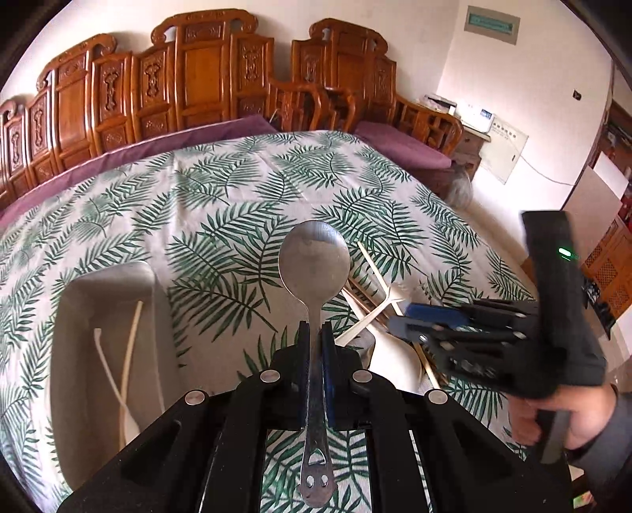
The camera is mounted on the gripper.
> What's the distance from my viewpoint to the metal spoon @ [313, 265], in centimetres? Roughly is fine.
Roughly 15 cm.
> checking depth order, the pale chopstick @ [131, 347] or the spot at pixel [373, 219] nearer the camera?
The pale chopstick @ [131, 347].
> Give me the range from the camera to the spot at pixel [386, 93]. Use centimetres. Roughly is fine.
Roughly 119 cm.
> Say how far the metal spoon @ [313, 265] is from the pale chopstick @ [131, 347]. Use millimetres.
Roughly 195 mm.
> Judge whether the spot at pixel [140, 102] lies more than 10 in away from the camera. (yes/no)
Yes.
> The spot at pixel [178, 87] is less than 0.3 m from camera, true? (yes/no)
No.
